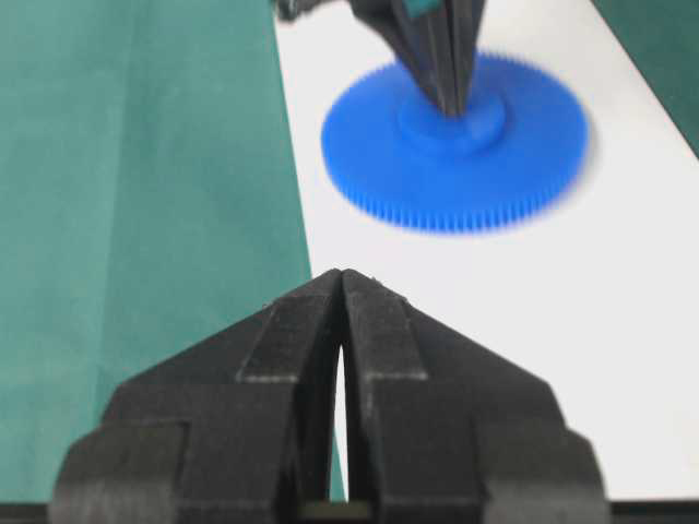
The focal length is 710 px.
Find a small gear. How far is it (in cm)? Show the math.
Position in the image: (423, 169)
Endpoints: (325, 160), (585, 130)
Apparent size = √((585 - 325)² + (160 - 130)²) = 262 px
Real size ≈ 14.9 cm
Distance from the camera = focal length · real size / apparent size = 710 · 14.9 / 262 = 40.4 cm
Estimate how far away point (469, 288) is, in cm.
36.0
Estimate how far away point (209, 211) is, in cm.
44.1
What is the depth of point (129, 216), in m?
0.455
